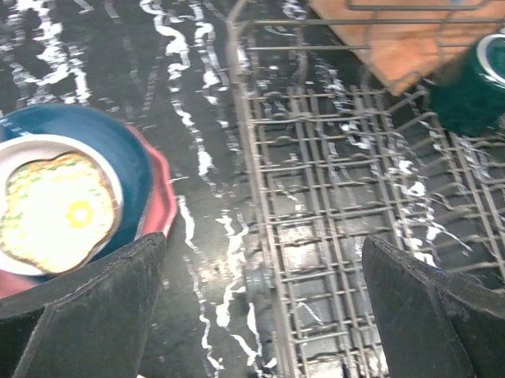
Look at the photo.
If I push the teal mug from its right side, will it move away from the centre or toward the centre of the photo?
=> Toward the centre
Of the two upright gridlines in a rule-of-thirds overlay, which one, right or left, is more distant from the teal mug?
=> Left
